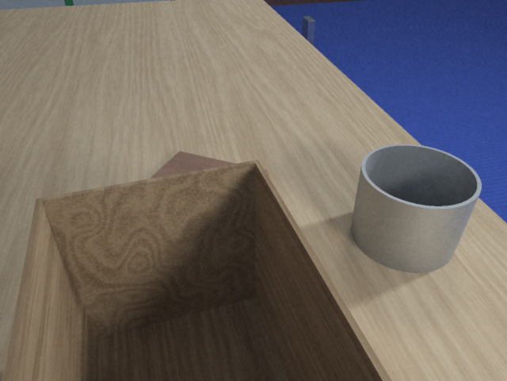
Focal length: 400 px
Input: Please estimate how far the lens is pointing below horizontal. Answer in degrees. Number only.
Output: 37
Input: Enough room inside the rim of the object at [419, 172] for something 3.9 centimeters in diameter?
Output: Yes
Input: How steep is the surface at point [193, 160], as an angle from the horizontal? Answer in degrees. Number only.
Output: 0
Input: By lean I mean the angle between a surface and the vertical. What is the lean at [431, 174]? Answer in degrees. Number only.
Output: 1
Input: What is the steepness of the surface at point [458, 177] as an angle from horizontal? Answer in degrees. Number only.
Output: 90
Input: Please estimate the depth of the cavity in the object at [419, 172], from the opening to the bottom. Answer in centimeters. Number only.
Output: 5.7
